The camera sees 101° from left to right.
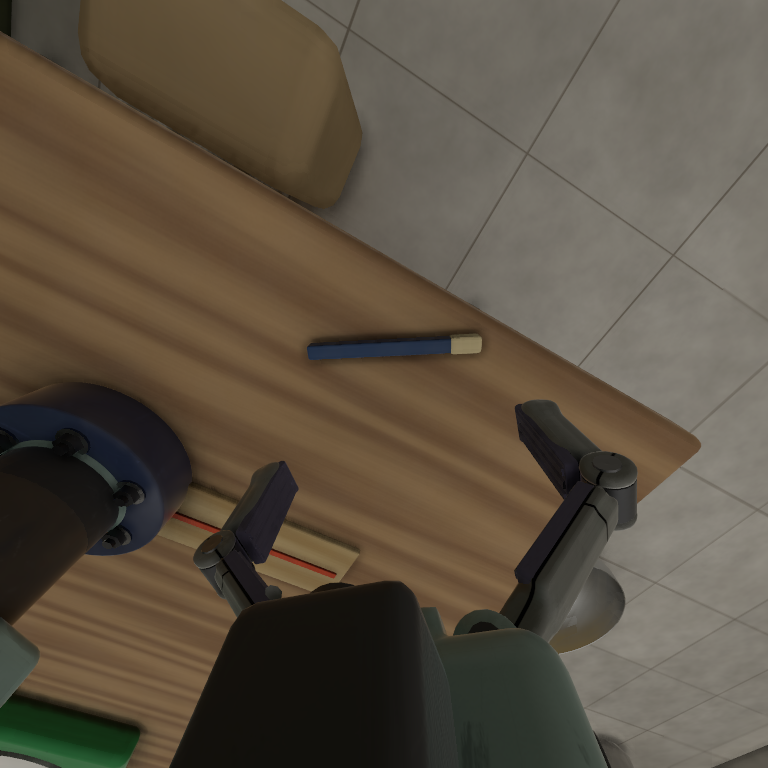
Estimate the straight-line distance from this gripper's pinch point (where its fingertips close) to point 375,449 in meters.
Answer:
0.183

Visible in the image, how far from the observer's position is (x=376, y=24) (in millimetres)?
709

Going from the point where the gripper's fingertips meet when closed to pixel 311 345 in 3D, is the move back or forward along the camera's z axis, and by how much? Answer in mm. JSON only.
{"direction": "forward", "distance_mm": 128}

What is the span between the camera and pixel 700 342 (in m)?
0.970

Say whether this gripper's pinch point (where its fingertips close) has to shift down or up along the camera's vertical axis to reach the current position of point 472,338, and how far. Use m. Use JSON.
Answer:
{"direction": "up", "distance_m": 0.061}

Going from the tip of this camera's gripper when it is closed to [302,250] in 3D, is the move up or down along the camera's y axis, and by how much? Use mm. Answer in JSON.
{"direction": "up", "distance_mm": 125}

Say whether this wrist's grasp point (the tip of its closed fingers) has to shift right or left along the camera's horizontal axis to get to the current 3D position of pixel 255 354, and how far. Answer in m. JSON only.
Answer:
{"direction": "left", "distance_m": 0.116}

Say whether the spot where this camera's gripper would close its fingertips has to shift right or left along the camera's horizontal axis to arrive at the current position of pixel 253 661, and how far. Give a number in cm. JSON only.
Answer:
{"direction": "left", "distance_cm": 1.9}

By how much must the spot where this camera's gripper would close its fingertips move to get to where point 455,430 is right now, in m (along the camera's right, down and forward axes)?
(0.060, 0.017, 0.166)

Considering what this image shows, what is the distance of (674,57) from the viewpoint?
0.713 metres

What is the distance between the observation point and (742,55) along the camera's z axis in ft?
2.323

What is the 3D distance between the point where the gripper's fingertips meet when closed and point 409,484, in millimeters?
209

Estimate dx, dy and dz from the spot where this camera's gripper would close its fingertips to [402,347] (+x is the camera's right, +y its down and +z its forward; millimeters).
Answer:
(9, -55, 123)

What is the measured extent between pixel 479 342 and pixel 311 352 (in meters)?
0.133

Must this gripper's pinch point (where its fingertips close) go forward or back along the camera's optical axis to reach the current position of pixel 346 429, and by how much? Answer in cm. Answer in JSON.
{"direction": "forward", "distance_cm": 17.0}

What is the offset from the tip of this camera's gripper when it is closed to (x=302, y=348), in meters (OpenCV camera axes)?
(-0.075, -0.056, 0.139)

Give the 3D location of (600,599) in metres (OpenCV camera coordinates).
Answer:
(0.938, 0.934, 1.369)

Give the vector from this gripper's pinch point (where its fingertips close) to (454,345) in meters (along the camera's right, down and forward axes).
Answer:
(0.049, -0.056, 0.120)
